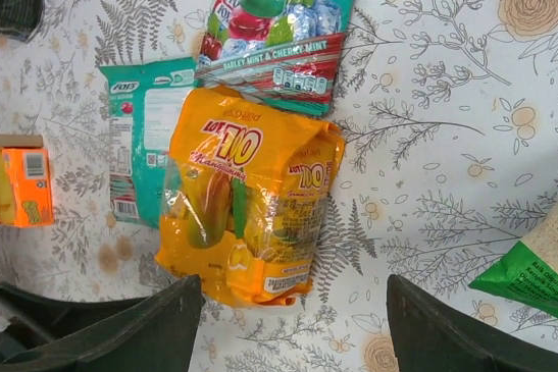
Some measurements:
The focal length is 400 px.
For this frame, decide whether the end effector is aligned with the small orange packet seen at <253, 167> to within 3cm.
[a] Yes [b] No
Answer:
[b]
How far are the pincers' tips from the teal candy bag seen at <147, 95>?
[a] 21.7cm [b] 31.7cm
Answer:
[b]
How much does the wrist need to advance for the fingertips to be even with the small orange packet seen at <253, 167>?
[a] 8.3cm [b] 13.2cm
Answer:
[b]
